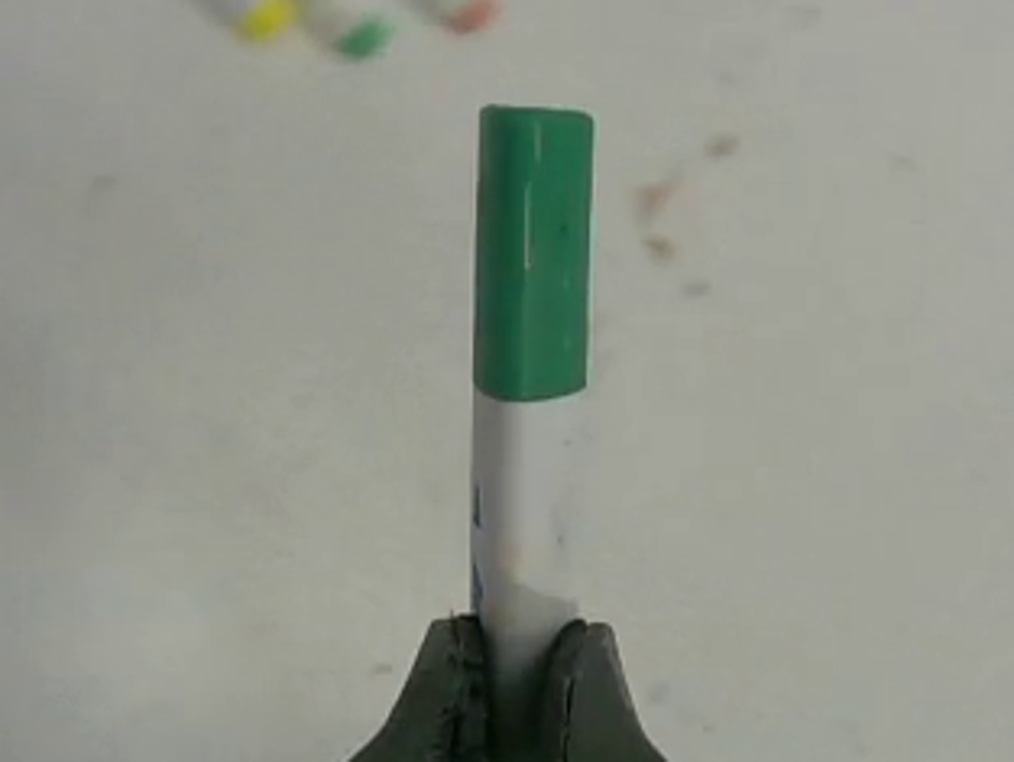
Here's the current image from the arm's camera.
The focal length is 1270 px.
Q: I need the length of the green cap near (529, 147).
A: about 1.2 in
Q: How much jaw opening does the green cap near (529, 147) require?
A: about 0.5 in
Q: What is the depth value of the yellow cap near (270, 17)?
A: about 11.3 in
